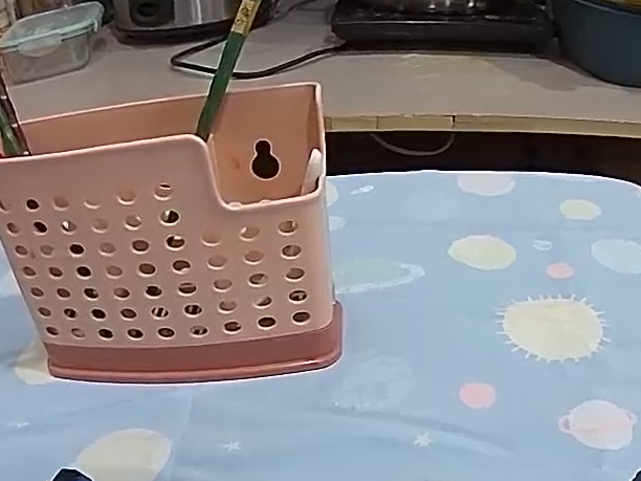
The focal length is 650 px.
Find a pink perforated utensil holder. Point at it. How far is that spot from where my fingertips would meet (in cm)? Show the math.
Where the fingertips would meet: pixel (370, 475), depth ≈ 12.9 cm
Pink perforated utensil holder: pixel (164, 256), depth ≈ 31.8 cm
Forward = object depth − fingertip depth = 31.8 − 12.9 = 18.9 cm
Right of the fingertips ≈ -10.2 cm
Down from the fingertips ≈ -5.7 cm
Straight-line distance = √(forward² + right² + down²) = √(18.9² + (-10.2)² + (-5.7)²) = 22.2 cm
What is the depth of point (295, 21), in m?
0.911
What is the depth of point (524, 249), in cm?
45.4
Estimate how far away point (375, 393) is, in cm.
34.5
